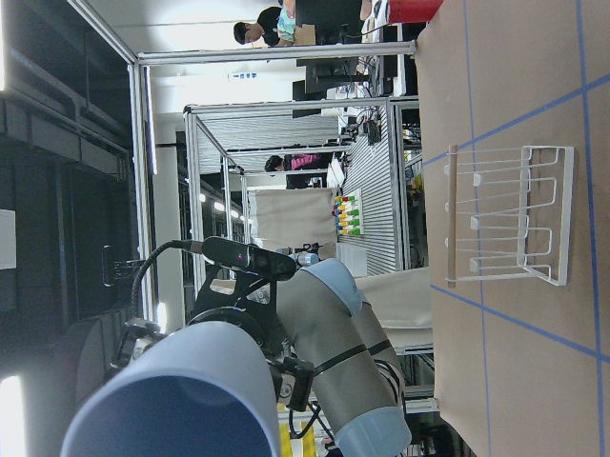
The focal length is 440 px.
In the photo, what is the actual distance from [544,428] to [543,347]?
144 millimetres

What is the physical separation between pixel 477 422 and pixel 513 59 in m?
0.792

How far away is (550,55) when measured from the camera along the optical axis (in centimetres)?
70.1

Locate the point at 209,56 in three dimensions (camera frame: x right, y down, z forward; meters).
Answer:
(-0.328, -0.583, 1.502)

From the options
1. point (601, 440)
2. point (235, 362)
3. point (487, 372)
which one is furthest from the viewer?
point (487, 372)

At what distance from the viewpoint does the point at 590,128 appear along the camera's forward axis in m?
0.608

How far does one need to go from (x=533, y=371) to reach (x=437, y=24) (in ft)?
2.809

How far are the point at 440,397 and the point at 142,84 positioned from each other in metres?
1.421

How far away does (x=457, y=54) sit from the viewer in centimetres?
101.9

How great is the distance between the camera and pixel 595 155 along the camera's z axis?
60.5 centimetres

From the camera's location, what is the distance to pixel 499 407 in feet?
3.039

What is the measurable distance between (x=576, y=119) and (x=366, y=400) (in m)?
0.504

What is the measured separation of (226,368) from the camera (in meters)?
0.212

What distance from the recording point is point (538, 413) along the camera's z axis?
0.792m

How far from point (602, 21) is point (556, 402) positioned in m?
0.591

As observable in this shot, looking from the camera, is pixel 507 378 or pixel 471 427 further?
pixel 471 427

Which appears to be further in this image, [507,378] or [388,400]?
[507,378]

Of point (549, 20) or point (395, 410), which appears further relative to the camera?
point (549, 20)

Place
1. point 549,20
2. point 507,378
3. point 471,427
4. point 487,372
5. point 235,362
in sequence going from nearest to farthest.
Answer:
point 235,362
point 549,20
point 507,378
point 487,372
point 471,427

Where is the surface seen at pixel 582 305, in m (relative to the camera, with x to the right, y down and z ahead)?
(0.417, 0.118, 0.659)

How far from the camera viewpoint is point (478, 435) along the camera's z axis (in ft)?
3.335

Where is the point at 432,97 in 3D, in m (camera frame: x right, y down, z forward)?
(0.342, -0.349, 1.184)

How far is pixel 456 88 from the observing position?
1.033 m
